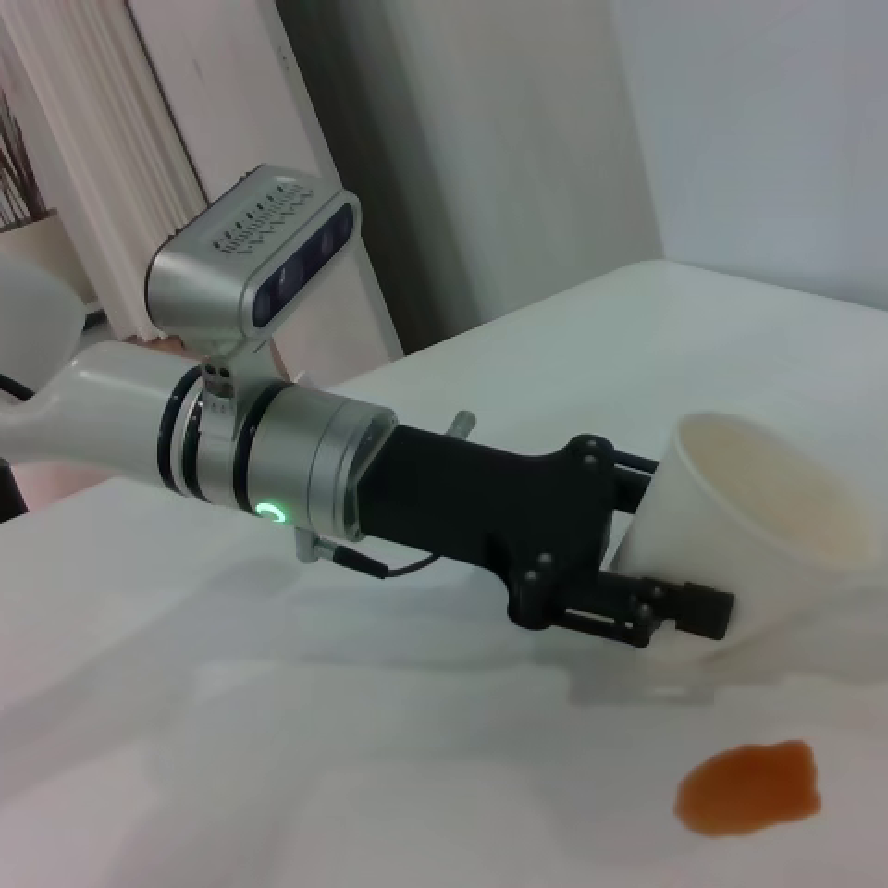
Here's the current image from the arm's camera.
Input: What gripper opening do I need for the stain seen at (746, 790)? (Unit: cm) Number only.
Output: 4.6
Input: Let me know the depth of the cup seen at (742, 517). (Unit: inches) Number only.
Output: 14.4
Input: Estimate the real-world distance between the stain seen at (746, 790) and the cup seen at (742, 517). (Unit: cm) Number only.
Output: 9.0
